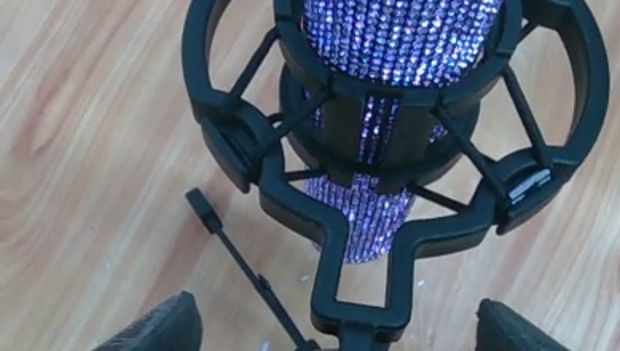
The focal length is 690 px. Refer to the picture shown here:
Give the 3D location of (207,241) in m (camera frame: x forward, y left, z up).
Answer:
(0.327, 0.048, -0.032)

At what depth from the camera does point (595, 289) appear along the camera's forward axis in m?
0.315

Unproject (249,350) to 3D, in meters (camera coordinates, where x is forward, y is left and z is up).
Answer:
(0.311, 0.027, -0.080)

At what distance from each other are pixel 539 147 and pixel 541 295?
7.50 inches

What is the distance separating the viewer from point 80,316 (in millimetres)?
317

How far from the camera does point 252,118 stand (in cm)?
15.3

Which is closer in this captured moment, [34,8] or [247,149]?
[247,149]

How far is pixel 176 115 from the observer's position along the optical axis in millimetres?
346

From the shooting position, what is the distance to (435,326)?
312 mm

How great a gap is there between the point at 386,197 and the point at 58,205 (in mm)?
212

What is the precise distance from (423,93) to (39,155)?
0.252 metres

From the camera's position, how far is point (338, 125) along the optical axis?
153 mm

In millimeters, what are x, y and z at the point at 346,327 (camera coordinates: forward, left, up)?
(125, -7, -28)

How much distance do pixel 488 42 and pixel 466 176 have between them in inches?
7.47

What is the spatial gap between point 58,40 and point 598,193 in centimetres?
28.0

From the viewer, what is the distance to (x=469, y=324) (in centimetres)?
31.2

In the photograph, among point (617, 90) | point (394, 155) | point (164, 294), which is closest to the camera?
point (394, 155)

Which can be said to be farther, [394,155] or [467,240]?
[394,155]

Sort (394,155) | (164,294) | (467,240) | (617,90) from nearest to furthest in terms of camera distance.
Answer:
(467,240)
(394,155)
(164,294)
(617,90)

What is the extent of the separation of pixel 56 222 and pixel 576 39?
254 millimetres

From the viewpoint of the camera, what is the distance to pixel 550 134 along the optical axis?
1.111 ft

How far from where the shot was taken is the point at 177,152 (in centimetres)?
34.1

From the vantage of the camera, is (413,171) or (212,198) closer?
(413,171)
